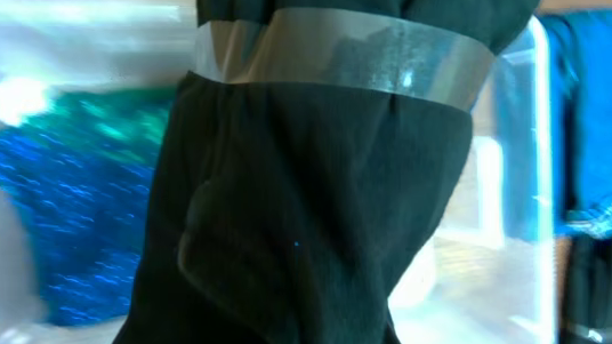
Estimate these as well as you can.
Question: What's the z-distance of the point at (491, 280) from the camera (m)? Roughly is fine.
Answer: Around 0.33 metres.

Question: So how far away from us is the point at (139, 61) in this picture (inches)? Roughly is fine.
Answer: Roughly 12 inches.

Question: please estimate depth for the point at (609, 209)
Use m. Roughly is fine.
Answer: I'd estimate 0.40 metres.

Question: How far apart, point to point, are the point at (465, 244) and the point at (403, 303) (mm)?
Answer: My estimate is 97 millimetres.

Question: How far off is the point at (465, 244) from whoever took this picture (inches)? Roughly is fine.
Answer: Estimated at 16 inches.

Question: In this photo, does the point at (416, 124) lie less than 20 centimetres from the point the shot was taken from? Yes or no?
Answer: Yes.

